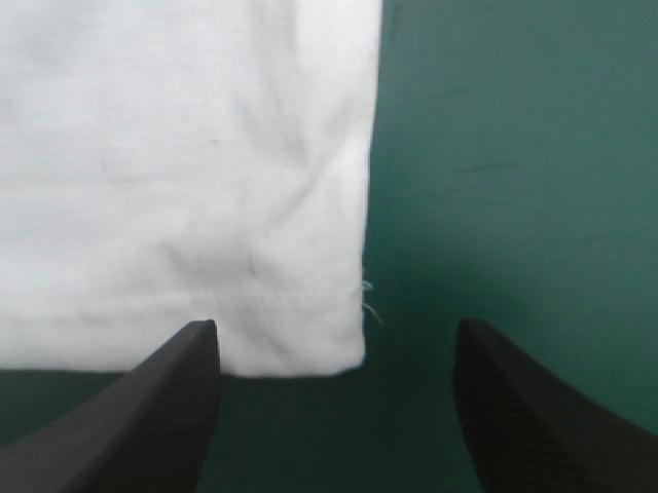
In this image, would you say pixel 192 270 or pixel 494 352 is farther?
pixel 192 270

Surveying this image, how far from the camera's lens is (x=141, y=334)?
0.14 meters

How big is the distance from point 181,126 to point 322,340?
7.1 centimetres

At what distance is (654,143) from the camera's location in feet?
0.46

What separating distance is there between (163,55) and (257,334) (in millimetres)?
80

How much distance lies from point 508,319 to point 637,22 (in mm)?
88

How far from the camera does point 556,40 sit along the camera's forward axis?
0.14 meters

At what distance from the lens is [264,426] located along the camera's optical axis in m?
0.15

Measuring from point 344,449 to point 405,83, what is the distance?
0.10 meters

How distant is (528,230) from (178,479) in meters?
0.11

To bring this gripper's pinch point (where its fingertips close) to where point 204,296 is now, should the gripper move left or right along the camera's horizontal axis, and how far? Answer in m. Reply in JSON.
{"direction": "left", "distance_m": 0.036}

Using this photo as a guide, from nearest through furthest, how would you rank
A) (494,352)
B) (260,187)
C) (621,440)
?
(621,440) → (494,352) → (260,187)

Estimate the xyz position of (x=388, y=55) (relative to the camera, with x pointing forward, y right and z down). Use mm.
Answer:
(140, 17, -46)

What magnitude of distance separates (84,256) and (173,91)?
0.05 meters

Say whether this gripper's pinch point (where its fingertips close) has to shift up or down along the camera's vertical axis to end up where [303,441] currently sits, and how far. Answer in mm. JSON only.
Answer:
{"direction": "down", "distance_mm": 31}

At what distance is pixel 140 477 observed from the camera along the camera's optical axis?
0.08 m

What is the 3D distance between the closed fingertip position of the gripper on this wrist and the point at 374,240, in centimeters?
3.6

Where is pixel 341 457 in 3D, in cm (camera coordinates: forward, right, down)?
(14.7, 0.4, 6.8)

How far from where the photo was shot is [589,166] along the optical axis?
141 mm

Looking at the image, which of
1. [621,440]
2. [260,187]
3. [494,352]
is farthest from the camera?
[260,187]

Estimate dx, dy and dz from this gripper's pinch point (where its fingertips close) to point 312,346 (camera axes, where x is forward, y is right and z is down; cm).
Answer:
(1.9, -0.6, 0.2)

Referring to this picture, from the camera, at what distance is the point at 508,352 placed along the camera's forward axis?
0.10 metres

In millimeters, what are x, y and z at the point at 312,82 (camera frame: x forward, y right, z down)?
(134, -4, -37)

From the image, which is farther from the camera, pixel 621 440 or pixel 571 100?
pixel 571 100

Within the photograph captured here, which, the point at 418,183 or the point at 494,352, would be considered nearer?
the point at 494,352

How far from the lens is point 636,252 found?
0.14m

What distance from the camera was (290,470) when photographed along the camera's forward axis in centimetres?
14.8
